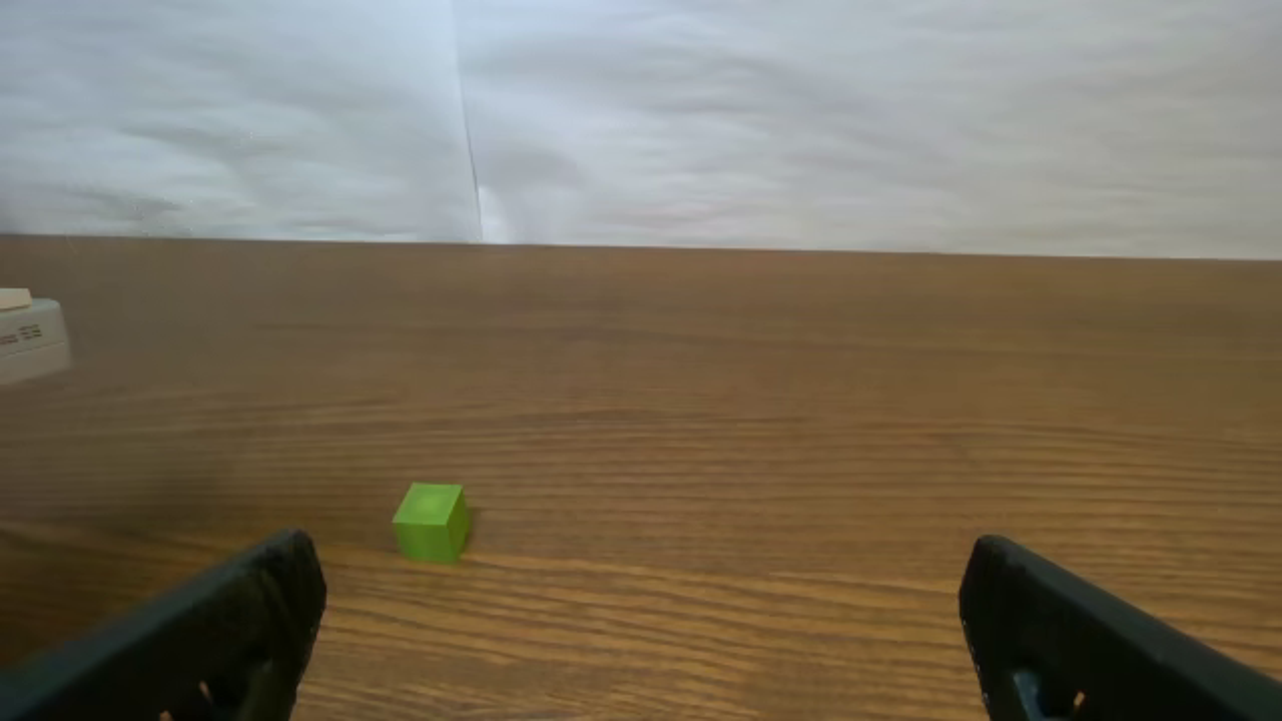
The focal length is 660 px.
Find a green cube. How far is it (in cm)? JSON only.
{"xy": [433, 521], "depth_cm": 30.5}
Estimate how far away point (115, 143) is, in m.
0.637
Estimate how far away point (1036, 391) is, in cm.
42.3
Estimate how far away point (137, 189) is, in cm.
66.2
